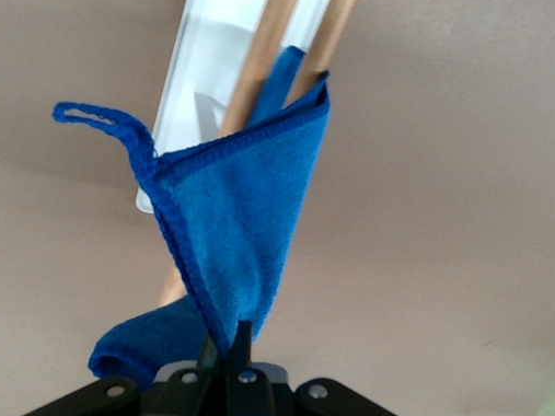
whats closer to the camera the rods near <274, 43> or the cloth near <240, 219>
the cloth
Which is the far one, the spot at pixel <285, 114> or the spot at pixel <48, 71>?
the spot at pixel <48, 71>
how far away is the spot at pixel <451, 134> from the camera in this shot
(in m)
around 0.436 m
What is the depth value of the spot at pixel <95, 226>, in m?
around 0.401 m
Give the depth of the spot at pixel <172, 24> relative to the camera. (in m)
around 0.321 m
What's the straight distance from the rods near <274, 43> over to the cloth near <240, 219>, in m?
around 0.111 m
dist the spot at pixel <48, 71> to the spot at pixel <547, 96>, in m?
around 0.466 m
